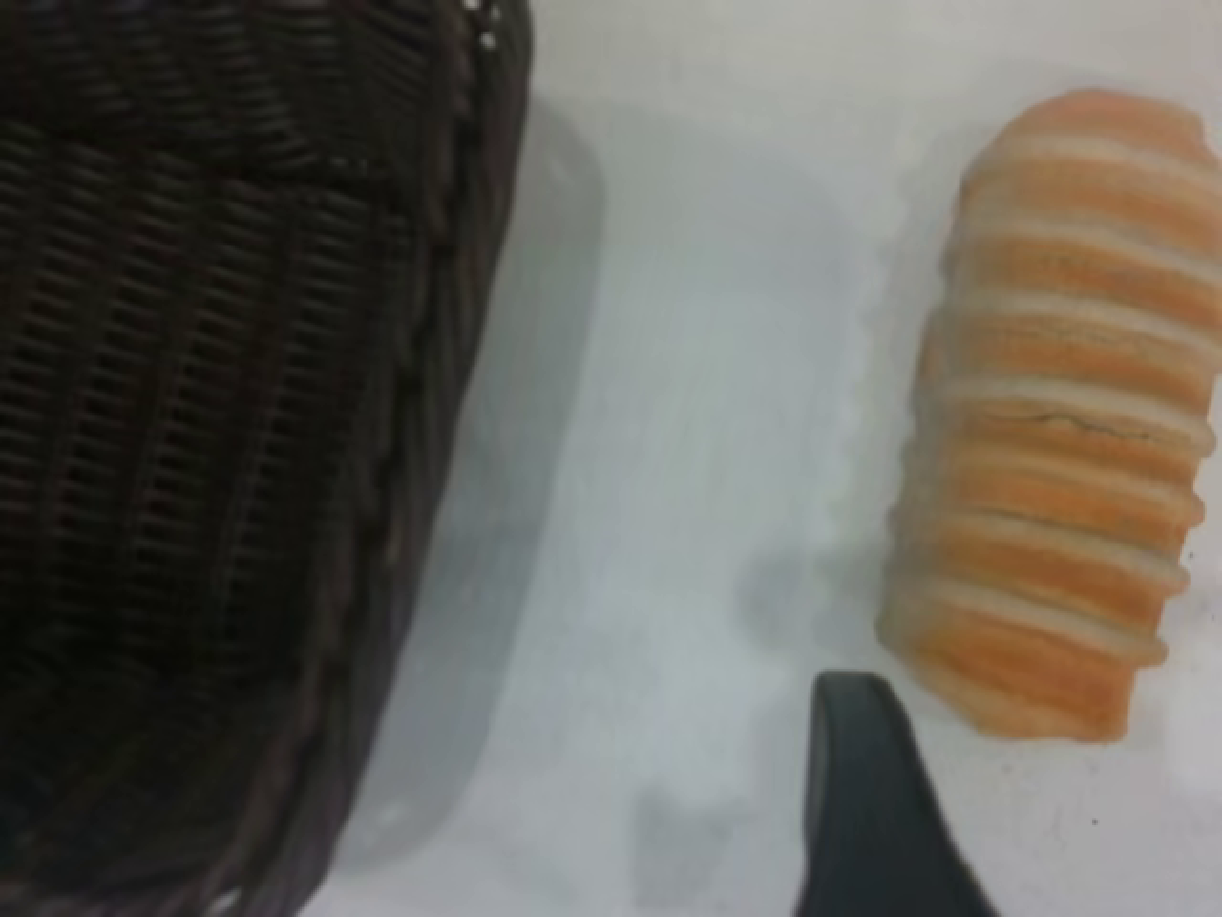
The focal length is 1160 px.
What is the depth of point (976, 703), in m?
0.251
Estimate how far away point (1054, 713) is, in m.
0.247
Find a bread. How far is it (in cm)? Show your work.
Location: (1051, 507)
Opposite edges: (1012, 737), (1116, 92)
Apparent size = √((1116 - 1012)² + (737 - 92)²) = 653 px
Physical size ≈ 14.9 cm
Distance from the camera = focal length · physical size / apparent size = 1160 · 14.9 / 653 = 26.5 cm
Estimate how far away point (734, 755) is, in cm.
28.5
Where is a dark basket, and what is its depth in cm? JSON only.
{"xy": [256, 195], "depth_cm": 31.2}
